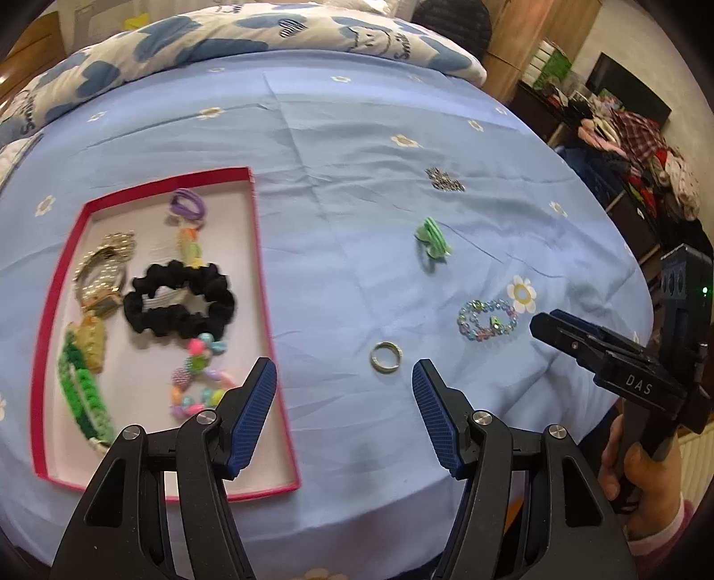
What's the as-the-crow-flies distance from the spot at x=378, y=248 to the spot at x=176, y=391 (cm)? A rough figure will do. Spell it out. -> twenty-one centimetres
The spot at x=516, y=276 or the spot at x=176, y=391, which one's closer? -> the spot at x=176, y=391
Is the spot at x=311, y=313 more in the foreground than the spot at x=378, y=248? -> yes
depth of the spot at x=457, y=267
Use cm. A rough figure will do. Spell it out. -> twenty-six centimetres
